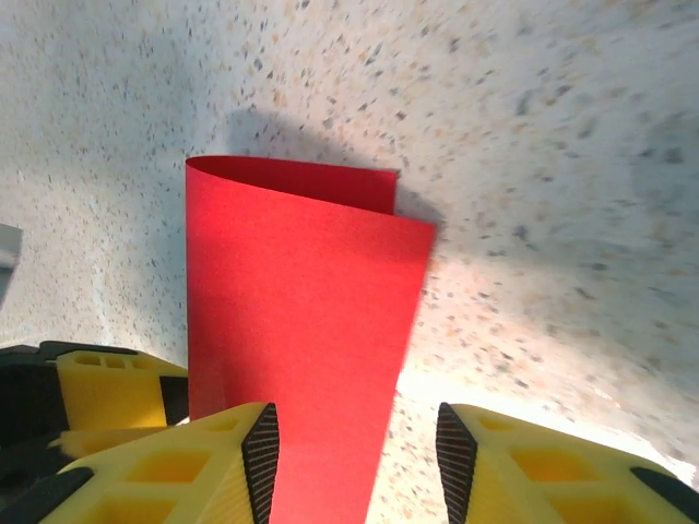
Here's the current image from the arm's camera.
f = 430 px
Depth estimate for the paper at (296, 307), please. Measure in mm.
145

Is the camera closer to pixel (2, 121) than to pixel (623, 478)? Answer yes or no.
No

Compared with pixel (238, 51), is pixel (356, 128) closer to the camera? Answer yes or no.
Yes

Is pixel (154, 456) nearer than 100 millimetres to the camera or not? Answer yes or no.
Yes

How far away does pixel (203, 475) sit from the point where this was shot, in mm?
61

